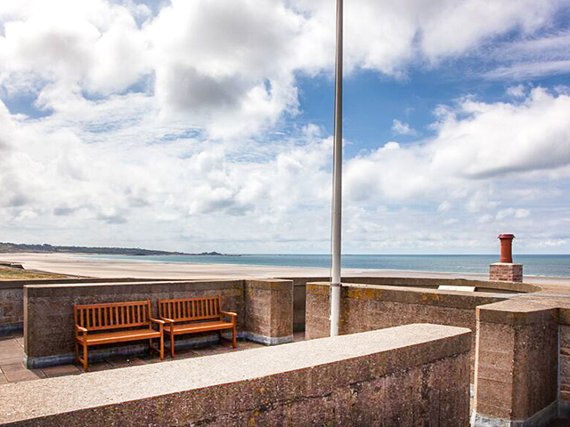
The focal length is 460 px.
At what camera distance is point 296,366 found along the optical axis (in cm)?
254

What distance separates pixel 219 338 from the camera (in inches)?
366

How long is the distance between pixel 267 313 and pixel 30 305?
420cm

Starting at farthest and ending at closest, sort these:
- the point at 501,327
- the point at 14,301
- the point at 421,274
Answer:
the point at 421,274 → the point at 14,301 → the point at 501,327

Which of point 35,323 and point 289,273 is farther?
point 289,273

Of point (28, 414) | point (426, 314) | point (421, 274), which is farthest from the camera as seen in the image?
point (421, 274)

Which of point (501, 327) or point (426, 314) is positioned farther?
point (426, 314)

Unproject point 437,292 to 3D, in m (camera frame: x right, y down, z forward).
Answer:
(2.03, 1.05, 6.12)

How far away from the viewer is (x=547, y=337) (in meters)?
4.93

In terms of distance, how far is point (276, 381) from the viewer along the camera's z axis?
243cm

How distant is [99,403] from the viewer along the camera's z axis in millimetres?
1952

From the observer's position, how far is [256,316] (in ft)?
31.4

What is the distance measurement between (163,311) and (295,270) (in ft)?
231

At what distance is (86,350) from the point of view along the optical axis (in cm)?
732

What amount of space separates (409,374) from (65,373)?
19.6 feet

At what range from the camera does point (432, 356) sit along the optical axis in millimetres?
3316

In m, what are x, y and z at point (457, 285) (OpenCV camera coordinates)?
(4.02, 1.67, 10.77)

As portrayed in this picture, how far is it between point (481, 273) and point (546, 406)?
75.0 metres

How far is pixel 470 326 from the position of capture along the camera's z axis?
18.9 ft

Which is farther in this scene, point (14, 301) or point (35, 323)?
point (14, 301)

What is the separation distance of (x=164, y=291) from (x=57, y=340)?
6.46ft

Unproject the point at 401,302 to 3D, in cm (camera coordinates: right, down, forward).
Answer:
(162, 124, 643)

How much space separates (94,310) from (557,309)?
691 centimetres
